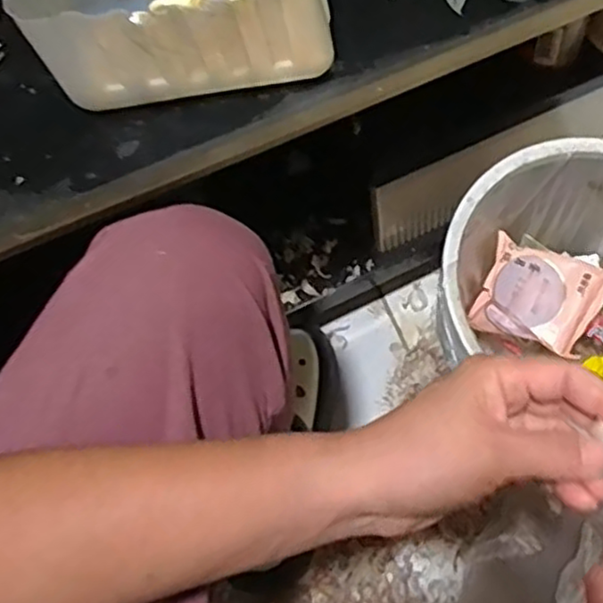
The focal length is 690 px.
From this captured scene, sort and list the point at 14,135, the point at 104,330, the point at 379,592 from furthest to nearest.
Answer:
the point at 379,592 → the point at 14,135 → the point at 104,330

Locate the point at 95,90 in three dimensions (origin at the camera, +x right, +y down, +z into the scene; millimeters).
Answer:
(-120, -126, 415)

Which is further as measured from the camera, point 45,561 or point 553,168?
point 553,168

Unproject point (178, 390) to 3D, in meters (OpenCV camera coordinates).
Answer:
(-0.059, 0.041, 0.370)

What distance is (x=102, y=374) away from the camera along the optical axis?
36.3cm

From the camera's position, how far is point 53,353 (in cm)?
37.8

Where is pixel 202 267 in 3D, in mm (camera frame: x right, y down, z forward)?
(-50, -20, 372)

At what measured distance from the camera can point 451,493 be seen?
29.5 centimetres

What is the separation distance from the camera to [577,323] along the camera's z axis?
59.8 centimetres

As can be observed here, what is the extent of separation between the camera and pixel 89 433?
14.39 inches

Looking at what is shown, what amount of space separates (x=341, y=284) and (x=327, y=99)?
35.2cm

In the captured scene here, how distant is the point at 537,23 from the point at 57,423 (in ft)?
1.214

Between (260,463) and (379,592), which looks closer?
(260,463)

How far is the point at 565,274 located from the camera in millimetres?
602

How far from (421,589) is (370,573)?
0.182 feet

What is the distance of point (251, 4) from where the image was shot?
13.77 inches

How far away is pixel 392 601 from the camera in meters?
0.745

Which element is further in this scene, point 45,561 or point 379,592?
point 379,592

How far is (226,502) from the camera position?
313 mm

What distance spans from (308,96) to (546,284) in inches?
12.02

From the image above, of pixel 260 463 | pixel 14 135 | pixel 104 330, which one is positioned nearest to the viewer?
pixel 260 463

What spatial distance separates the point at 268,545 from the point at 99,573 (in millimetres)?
68

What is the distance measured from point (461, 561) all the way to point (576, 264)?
346 millimetres
